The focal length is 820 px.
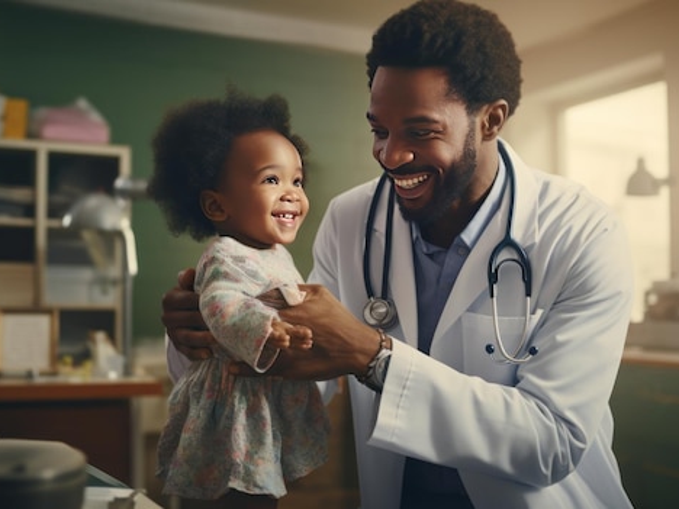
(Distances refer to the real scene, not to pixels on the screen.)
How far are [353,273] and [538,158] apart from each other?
3587mm

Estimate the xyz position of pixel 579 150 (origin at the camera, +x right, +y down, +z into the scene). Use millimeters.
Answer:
(1364, -593, 4687)

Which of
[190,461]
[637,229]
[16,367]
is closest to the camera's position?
[190,461]

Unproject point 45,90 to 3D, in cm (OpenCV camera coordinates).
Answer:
(-145, -81, 406)

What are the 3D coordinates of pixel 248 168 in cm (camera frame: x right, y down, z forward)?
(-13, -12, 114)

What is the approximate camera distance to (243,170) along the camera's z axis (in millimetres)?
1144

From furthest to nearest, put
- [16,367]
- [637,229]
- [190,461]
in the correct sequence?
[637,229] > [16,367] > [190,461]

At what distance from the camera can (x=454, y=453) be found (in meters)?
1.13

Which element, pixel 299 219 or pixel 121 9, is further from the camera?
pixel 121 9

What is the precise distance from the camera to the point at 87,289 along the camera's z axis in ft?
12.5

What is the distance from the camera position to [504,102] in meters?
1.34

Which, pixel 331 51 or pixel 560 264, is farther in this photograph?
pixel 331 51

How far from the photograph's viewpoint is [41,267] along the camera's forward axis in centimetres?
371

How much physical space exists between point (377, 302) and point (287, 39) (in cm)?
346

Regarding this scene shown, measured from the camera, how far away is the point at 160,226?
13.9 feet

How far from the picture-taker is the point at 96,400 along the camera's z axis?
277 cm

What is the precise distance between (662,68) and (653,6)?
0.97 feet

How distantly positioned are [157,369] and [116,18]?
1.80 metres

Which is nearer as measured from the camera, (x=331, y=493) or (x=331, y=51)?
(x=331, y=493)

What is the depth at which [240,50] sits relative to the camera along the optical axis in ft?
14.6

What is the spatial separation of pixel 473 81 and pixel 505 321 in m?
0.37

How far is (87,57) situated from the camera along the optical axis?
4.14 meters

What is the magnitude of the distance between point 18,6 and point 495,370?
11.7 feet
